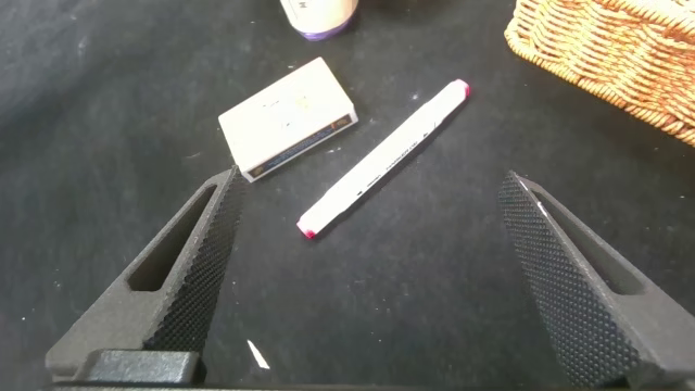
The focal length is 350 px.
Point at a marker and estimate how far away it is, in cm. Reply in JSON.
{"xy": [380, 158], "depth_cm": 23.5}
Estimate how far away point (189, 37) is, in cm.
36.4
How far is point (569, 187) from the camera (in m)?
0.208
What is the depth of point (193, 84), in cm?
33.2
